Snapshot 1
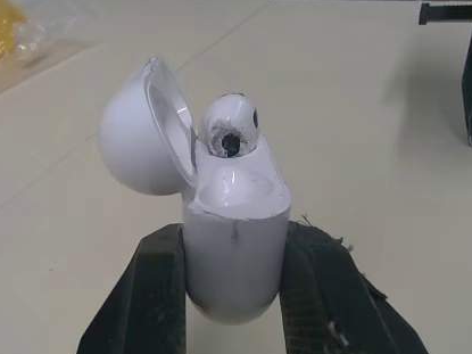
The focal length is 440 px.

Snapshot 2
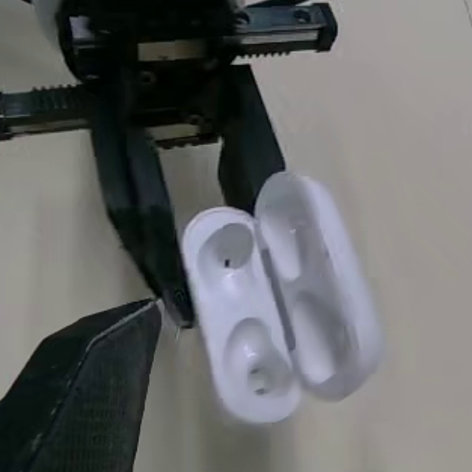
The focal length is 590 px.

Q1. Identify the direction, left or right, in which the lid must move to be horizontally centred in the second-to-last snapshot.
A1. right

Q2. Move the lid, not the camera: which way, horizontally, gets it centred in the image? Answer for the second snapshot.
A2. left

